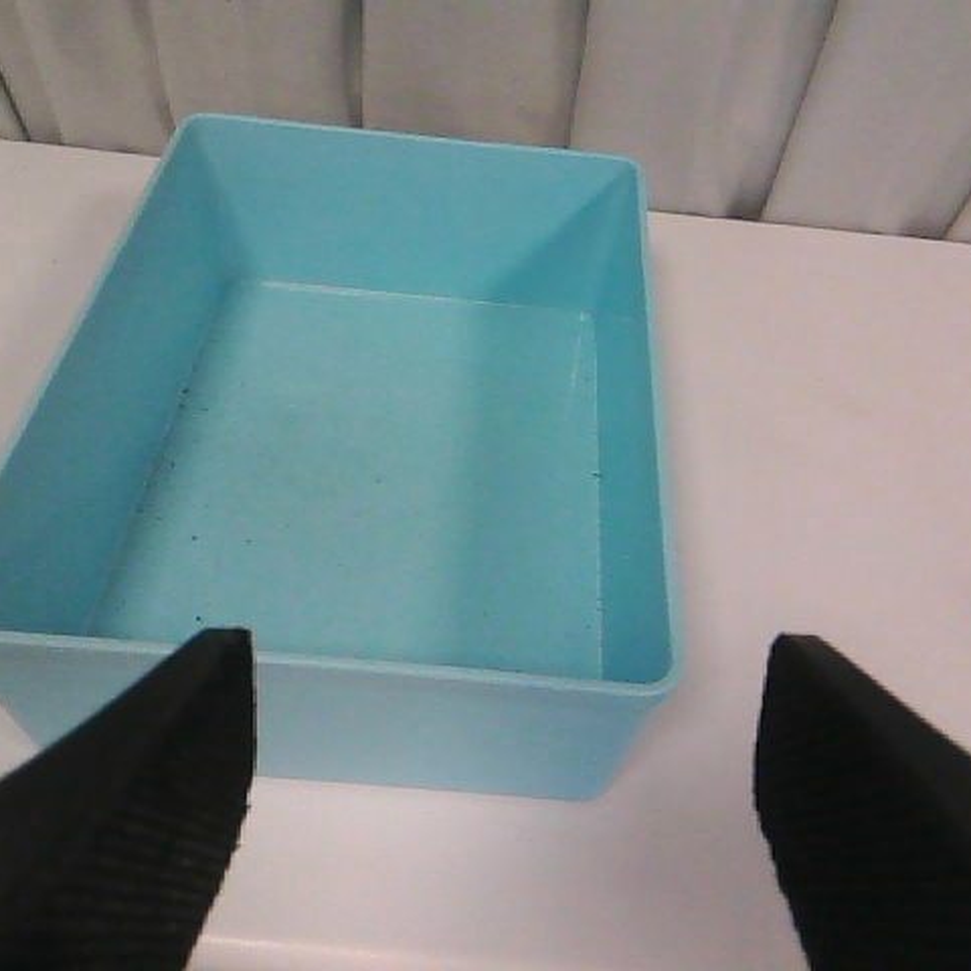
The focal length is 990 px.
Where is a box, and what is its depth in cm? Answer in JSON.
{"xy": [342, 415], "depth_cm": 51.3}
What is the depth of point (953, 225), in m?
0.66
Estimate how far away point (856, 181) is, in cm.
63.1
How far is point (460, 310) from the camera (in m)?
0.57
